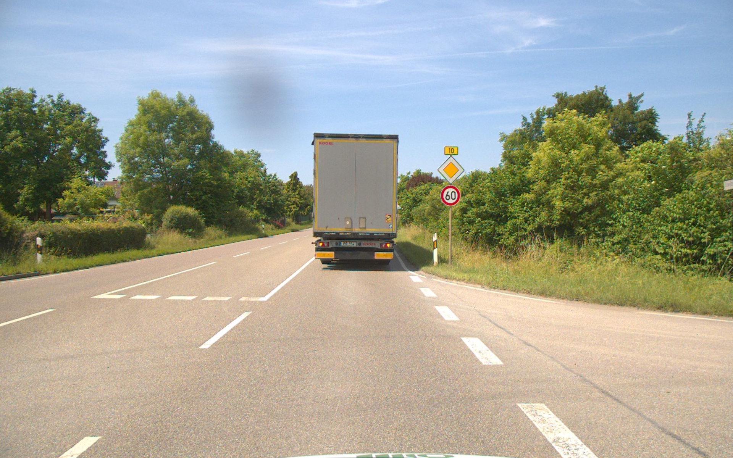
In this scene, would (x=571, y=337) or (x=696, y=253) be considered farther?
(x=696, y=253)

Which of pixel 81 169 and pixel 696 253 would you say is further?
pixel 81 169

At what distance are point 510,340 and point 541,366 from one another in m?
1.36

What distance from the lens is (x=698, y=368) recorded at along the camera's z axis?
6.50 m

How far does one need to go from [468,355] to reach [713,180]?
14.2 m

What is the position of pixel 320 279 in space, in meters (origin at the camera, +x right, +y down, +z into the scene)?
(-1.34, 1.32, 15.74)

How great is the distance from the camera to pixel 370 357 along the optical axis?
6974mm

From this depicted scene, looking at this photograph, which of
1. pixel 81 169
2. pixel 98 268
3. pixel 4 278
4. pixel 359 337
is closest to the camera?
pixel 359 337

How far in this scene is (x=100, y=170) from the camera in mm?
70265

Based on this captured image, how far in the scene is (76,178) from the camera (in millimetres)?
64765

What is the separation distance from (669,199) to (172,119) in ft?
127

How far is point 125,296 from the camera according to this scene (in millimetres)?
12159

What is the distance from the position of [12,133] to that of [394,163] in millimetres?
60148

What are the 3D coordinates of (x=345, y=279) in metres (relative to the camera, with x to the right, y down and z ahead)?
(-0.70, 1.33, 15.80)

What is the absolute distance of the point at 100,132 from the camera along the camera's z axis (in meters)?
71.1

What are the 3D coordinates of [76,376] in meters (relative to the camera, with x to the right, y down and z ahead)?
(-2.90, 1.41, 6.03)

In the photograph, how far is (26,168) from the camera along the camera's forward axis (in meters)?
63.5

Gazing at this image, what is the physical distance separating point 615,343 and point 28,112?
7083 cm

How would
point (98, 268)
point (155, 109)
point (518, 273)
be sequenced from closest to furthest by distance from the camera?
1. point (518, 273)
2. point (98, 268)
3. point (155, 109)

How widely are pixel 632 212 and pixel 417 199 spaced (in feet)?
119

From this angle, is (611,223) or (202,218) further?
(202,218)

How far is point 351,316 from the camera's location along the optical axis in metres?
9.91

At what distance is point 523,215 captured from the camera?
23086 millimetres
